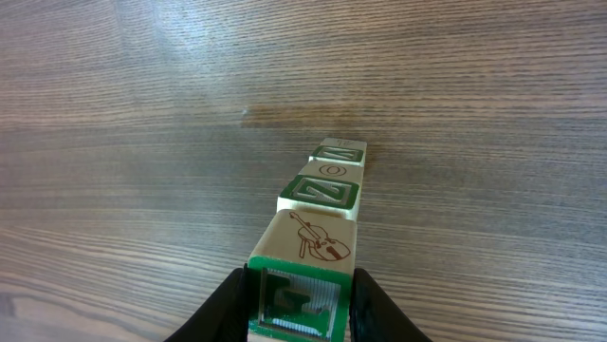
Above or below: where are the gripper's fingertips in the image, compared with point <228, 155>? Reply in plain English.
In the image, the gripper's fingertips are below point <228, 155>.

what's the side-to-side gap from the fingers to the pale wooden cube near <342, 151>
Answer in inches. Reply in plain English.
The lateral offset of the pale wooden cube near <342, 151> from the gripper fingertips is 1.0 in to the right.

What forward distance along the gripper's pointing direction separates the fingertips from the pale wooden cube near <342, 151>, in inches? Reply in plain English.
The fingertips would draw even with the pale wooden cube near <342, 151> after a forward move of 4.2 in.

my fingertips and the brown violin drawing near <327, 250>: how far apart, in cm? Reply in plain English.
The brown violin drawing near <327, 250> is located 1.4 cm from the end effector's fingertips.

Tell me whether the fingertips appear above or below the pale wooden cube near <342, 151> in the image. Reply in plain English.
In the image, the fingertips are below the pale wooden cube near <342, 151>.

